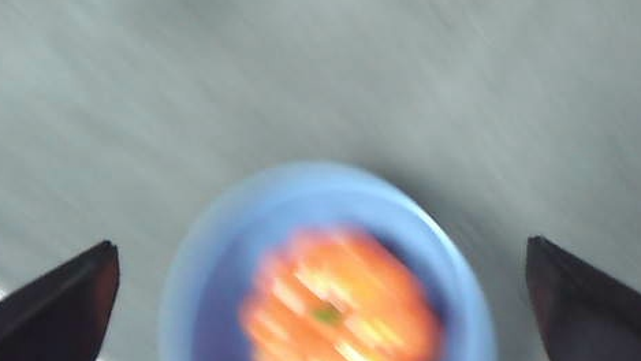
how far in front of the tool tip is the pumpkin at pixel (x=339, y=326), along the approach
11 centimeters.
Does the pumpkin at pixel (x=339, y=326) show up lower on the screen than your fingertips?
Yes.
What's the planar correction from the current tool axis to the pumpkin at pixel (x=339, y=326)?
1 centimeter to the right / 11 centimeters down.
